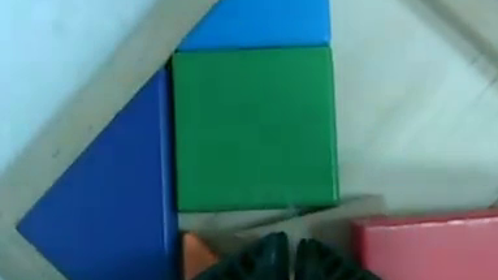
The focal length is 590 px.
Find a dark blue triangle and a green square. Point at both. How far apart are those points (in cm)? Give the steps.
Dark blue triangle: pixel (103, 224), depth ≈ 14.4 cm
Green square: pixel (254, 110), depth ≈ 14.2 cm
Gap across the image ≈ 4.6 cm
Depth gap = 14.4 - 14.2 = 0.2 cm
Total distance = √(gap across the image² + depth gap²) = √(4.6² + 0.2²) = 4.6 cm
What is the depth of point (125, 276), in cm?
14.3
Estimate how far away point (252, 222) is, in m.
0.14
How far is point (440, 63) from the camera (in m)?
0.15
